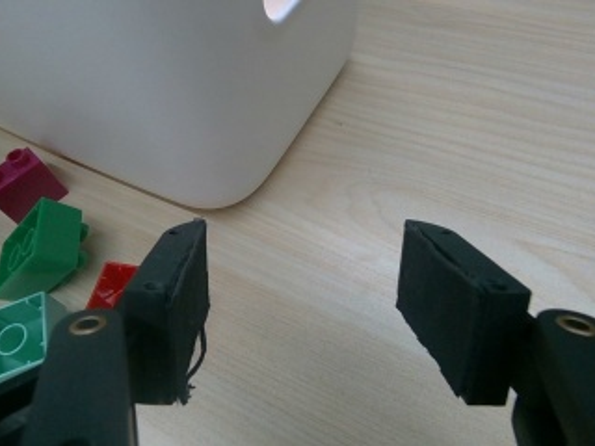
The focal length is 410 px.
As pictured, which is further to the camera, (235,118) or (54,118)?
(54,118)

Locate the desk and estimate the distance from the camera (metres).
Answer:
(478, 140), 0.229 metres

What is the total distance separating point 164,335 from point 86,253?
13.9 cm

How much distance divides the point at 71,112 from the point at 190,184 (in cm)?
6.3

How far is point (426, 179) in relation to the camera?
0.216 m

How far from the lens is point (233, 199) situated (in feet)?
0.642

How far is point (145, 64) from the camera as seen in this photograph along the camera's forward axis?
0.128 meters

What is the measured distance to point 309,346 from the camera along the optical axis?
17.2cm

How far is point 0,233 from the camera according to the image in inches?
8.31

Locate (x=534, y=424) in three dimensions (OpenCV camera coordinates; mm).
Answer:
(38, 33, 68)

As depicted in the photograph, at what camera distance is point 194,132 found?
0.509 ft

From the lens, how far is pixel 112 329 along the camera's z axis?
63 millimetres

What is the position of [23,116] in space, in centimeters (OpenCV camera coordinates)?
(-14.9, -5.8, 20.8)

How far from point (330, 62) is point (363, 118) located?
0.127ft

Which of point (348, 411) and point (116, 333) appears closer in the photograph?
point (116, 333)

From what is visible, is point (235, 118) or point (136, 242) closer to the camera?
point (235, 118)

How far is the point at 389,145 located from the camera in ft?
0.755

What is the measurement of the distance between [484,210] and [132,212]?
18.1 cm
